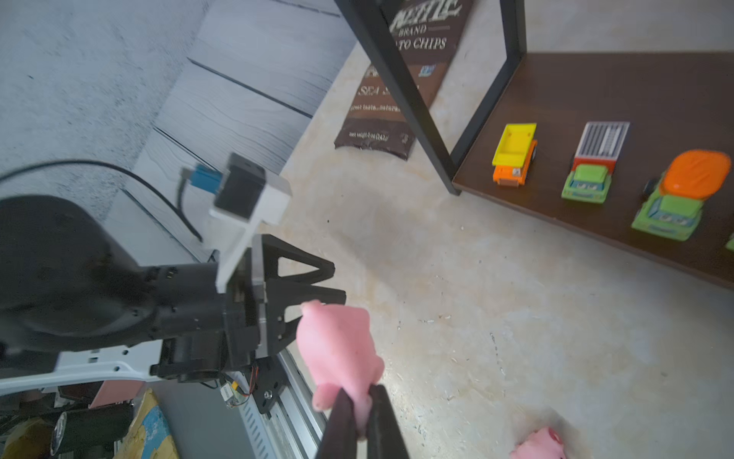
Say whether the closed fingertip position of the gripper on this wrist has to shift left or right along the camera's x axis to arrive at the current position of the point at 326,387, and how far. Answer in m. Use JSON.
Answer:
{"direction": "left", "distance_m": 0.017}

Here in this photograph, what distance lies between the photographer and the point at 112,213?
1.568ft

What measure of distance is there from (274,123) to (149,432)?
2.207 ft

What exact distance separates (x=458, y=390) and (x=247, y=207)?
26.7cm

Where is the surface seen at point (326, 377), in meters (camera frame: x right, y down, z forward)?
(-0.012, 0.045, 0.090)

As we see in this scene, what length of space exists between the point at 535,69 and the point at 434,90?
0.134 meters

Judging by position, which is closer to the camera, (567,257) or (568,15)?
(567,257)

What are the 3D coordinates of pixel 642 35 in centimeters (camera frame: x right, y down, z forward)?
(28.7, -19.5, 26.3)

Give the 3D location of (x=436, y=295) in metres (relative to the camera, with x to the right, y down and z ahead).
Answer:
(0.090, 0.062, 0.314)

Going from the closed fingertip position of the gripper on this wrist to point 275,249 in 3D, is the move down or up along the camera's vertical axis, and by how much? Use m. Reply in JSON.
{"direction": "up", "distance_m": 0.043}

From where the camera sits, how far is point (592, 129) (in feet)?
0.658

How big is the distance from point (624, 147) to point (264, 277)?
324mm

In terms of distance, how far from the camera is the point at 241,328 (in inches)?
7.66

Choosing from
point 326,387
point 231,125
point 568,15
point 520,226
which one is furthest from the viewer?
point 231,125

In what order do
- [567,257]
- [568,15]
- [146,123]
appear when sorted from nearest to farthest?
[567,257] → [568,15] → [146,123]

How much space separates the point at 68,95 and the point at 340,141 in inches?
15.99

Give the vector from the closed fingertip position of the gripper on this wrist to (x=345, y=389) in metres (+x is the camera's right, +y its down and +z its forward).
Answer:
(-0.011, -0.005, -0.009)

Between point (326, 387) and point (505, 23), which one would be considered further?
point (505, 23)

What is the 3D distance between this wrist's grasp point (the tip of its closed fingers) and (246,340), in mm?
143

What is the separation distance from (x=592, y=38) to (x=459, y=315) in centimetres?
32.7

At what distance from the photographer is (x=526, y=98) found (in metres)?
0.276

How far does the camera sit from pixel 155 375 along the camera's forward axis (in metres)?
0.320

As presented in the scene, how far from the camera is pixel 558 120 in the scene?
0.253 m

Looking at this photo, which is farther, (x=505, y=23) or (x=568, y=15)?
(x=568, y=15)

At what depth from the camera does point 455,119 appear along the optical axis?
362 mm

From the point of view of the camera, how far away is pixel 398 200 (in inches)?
15.03

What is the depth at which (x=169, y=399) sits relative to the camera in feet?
1.862
